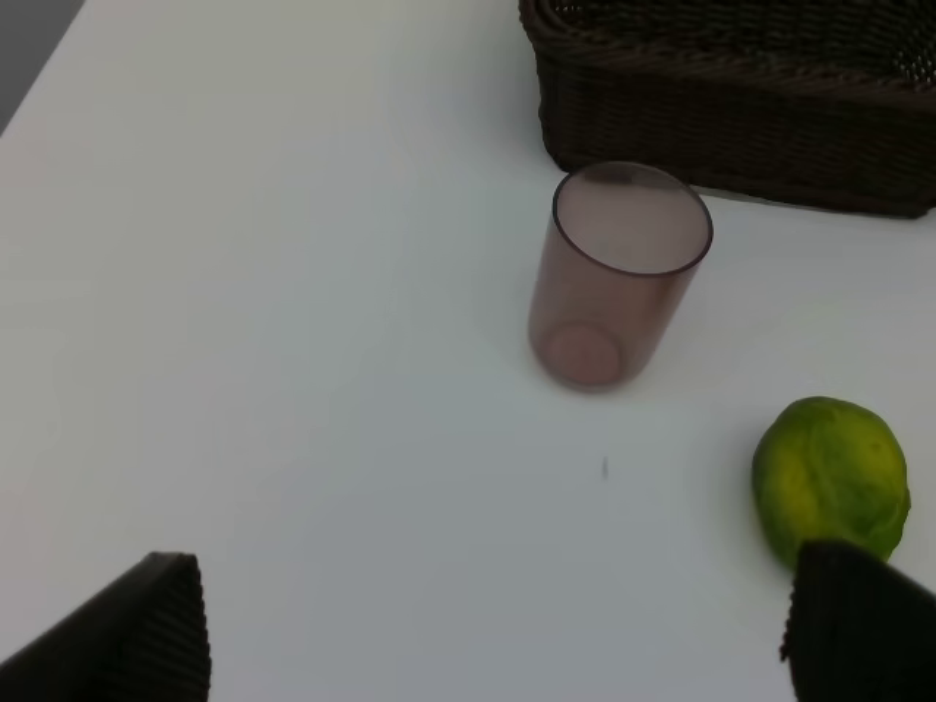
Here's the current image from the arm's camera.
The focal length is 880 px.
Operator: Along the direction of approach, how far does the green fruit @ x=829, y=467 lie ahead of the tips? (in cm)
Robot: ~21 centimeters
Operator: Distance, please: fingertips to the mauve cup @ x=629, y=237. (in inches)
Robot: ~12 inches
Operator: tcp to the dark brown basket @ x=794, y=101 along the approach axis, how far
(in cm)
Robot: ~37 centimeters
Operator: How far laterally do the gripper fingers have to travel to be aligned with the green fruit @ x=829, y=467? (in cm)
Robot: right 14 centimeters
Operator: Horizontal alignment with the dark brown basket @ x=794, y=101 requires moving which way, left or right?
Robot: right
